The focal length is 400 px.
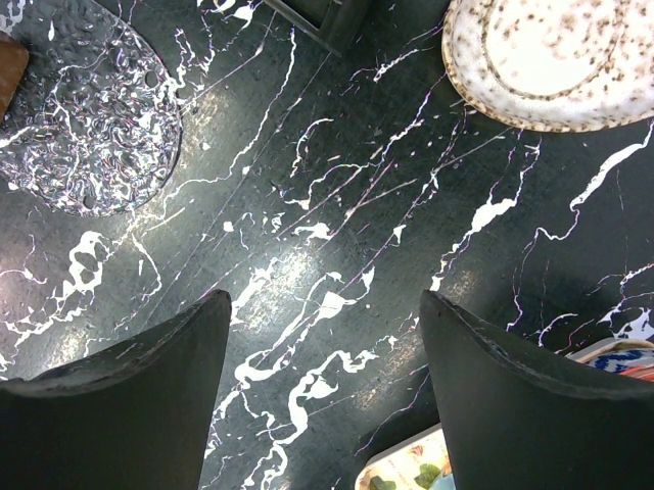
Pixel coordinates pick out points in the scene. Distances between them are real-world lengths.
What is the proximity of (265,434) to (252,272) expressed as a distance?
12.2 centimetres

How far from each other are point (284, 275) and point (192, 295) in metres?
0.062

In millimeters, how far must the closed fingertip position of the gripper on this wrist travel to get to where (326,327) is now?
113

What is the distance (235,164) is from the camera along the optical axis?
23.4cm

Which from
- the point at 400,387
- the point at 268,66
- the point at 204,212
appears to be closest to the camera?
the point at 268,66

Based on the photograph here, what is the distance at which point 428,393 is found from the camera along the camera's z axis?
266 mm

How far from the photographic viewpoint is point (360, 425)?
0.276 meters

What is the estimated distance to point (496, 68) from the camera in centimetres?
20.7

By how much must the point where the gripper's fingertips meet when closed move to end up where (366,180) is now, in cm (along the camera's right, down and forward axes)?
(2.2, -5.9, 8.3)

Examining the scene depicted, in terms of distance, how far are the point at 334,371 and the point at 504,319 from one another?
0.373 ft

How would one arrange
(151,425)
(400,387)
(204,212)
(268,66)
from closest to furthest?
(151,425), (268,66), (204,212), (400,387)

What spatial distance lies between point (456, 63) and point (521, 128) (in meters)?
0.046

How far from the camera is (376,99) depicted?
22.0cm

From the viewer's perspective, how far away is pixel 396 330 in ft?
0.839

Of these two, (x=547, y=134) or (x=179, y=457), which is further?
(x=547, y=134)

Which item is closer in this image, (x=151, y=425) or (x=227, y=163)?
(x=151, y=425)

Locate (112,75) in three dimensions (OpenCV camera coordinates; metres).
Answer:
(-0.123, -0.098, 0.223)

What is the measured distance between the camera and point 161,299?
259mm

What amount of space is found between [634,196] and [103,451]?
27.2cm

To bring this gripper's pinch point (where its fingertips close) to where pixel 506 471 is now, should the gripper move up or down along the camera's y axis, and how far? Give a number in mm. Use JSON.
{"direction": "down", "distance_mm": 25}

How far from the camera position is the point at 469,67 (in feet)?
0.675

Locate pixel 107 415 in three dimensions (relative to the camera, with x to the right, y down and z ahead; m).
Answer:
(-0.038, 0.028, 0.067)

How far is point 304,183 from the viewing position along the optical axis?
23.4 centimetres

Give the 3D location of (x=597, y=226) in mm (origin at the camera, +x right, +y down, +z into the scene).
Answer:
(155, -14, 231)

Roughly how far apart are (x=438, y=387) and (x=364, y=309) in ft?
0.420

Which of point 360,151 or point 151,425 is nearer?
point 151,425

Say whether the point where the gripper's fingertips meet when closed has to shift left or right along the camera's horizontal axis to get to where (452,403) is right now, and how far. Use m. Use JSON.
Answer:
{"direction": "right", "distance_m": 0.036}
